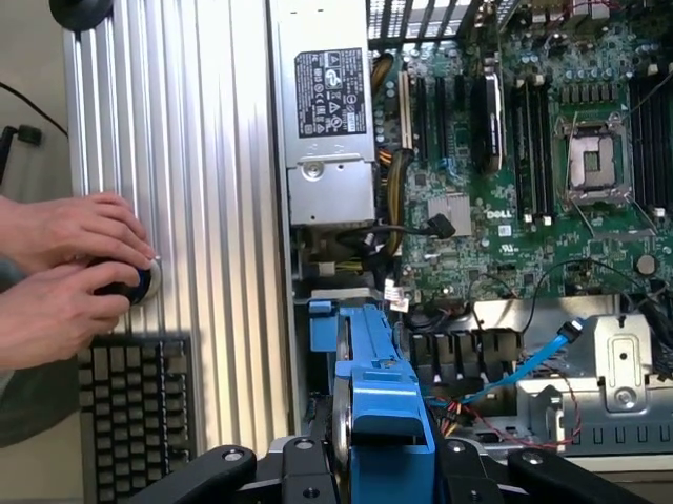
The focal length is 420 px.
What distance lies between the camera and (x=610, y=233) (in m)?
0.441

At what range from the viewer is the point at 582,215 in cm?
41.1

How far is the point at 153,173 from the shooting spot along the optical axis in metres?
0.495

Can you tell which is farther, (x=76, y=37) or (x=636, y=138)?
(x=76, y=37)

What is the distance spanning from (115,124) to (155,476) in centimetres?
41.0

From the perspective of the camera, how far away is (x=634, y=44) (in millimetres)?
439

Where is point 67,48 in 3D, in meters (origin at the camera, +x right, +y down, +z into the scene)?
(-0.323, -0.251, 0.493)

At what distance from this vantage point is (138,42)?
1.605 feet

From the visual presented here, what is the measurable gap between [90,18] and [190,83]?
0.463 ft

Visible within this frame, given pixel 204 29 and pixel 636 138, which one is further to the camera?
pixel 204 29

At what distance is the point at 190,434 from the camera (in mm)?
472

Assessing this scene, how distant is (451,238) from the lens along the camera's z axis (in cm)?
45.2

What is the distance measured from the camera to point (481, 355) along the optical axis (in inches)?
14.90

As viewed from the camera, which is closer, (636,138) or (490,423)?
(490,423)

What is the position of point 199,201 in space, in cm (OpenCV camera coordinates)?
(-16.1, -6.6, 48.8)

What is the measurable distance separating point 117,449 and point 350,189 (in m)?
0.397

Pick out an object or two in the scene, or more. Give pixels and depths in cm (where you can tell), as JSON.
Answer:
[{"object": "blue cable", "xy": [536, 358]}, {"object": "motherboard", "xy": [505, 158]}, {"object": "keyboard", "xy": [138, 421], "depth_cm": 45.6}]

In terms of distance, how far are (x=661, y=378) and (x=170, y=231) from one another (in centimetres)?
51.5
